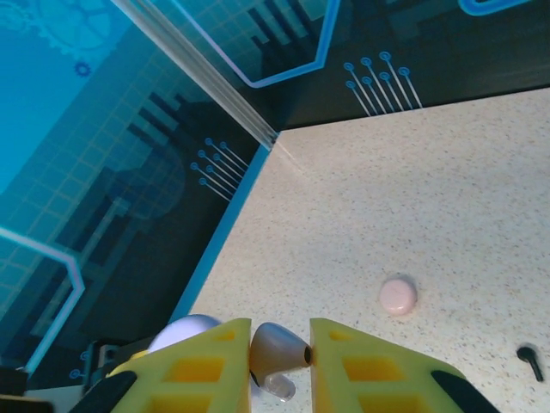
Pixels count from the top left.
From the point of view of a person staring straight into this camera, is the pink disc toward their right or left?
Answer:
Left
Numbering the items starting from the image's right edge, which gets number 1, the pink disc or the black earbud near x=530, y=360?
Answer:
The black earbud
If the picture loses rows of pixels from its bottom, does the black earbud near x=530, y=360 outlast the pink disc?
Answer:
No
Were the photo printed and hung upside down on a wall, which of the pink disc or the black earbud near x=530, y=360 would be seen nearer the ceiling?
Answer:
The black earbud
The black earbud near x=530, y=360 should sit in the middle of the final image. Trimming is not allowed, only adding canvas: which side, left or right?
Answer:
Right
